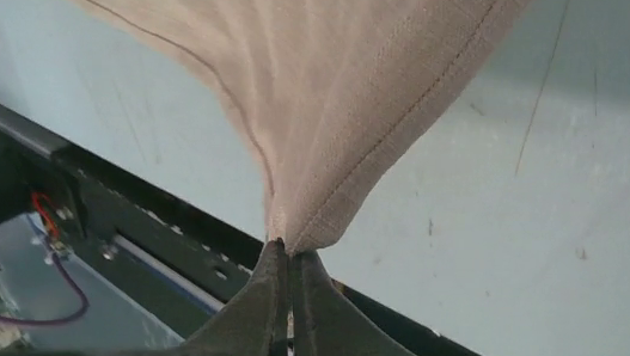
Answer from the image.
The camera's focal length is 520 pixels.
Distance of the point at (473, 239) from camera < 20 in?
yes
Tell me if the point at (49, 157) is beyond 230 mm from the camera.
yes
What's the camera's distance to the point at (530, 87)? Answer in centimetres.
The depth is 17.0 cm.
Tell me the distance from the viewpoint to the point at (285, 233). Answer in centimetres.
Estimated at 13.5 cm.
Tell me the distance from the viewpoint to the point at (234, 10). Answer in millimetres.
Estimated at 249 mm.
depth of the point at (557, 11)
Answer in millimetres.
Approximately 155 mm.
